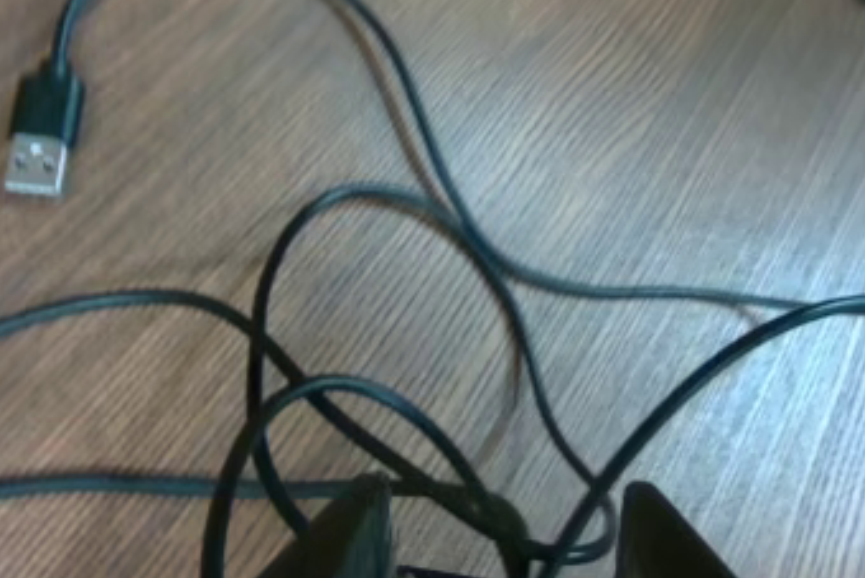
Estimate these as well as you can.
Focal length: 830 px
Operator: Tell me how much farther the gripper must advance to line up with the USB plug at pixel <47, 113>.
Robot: 4.7 inches
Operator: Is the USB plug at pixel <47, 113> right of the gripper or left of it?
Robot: Left
